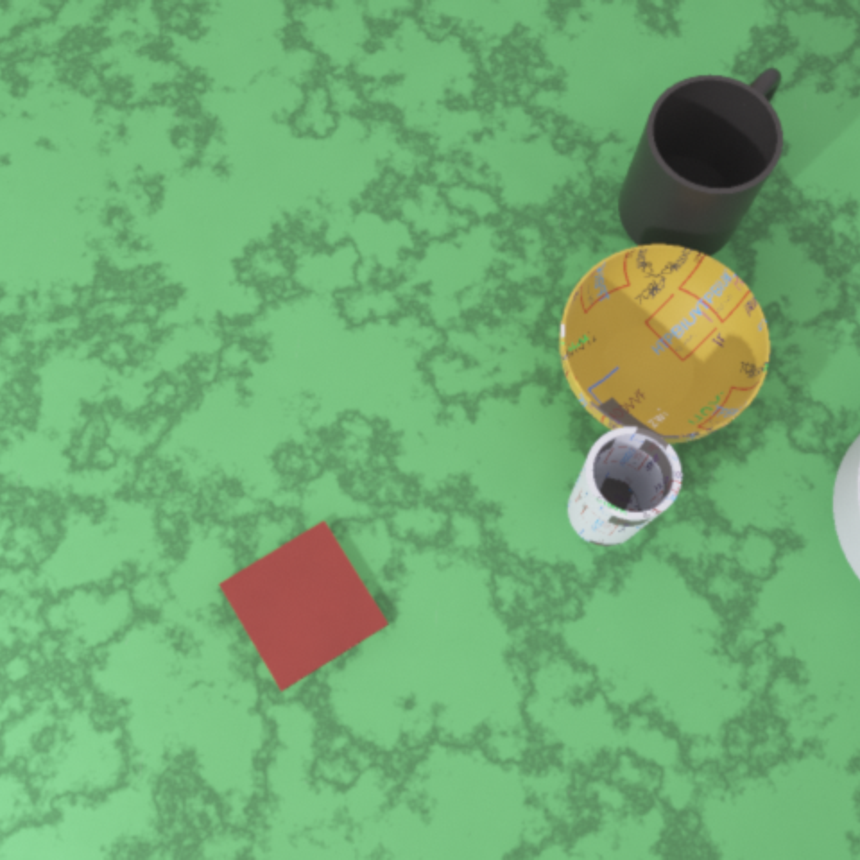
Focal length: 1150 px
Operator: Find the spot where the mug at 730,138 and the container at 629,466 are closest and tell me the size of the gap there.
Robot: 5 inches
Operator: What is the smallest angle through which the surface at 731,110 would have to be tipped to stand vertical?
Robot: 0 deg
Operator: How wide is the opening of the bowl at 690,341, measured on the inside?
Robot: 4 inches
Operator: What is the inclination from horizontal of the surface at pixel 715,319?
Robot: 50 deg
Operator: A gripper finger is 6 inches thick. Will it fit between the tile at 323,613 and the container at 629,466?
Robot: nope
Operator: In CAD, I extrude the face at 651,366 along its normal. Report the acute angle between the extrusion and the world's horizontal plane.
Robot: 90 deg
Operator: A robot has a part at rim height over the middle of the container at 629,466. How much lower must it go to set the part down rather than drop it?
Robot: 3 inches
